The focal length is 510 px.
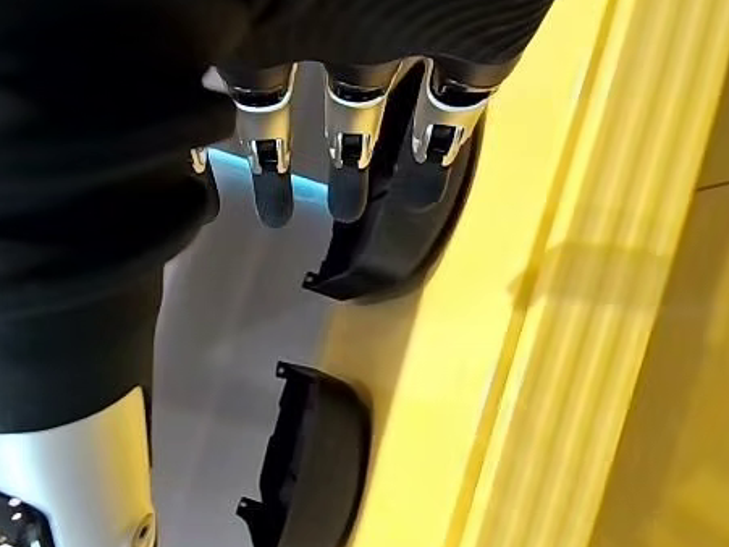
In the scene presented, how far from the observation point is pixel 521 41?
91 mm

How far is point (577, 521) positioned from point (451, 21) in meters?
0.126

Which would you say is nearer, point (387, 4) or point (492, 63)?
point (387, 4)

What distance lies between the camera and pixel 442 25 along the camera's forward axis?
0.081 m

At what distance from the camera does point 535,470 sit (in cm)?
13.6

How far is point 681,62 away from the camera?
0.462 feet

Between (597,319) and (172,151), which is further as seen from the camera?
(597,319)

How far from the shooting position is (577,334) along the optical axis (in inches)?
5.41

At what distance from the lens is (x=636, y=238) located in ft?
0.455

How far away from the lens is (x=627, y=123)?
13.9 centimetres

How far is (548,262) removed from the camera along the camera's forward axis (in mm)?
139

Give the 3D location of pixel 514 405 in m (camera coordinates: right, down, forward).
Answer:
(0.039, 0.035, 0.136)

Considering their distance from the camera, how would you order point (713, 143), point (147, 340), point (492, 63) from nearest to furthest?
point (147, 340), point (492, 63), point (713, 143)

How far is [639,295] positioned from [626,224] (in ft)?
0.061

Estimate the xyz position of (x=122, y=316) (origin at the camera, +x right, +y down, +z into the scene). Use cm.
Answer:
(-2.9, 0.5, 5.8)

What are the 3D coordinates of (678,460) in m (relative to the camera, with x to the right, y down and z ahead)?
(0.213, 0.128, 0.361)

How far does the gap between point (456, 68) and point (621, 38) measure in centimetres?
5.8

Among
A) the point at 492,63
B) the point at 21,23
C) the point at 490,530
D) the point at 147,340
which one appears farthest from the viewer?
the point at 490,530

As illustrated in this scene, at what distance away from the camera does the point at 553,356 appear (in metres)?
0.137

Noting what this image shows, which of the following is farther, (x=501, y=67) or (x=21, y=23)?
(x=501, y=67)

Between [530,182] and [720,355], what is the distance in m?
0.279
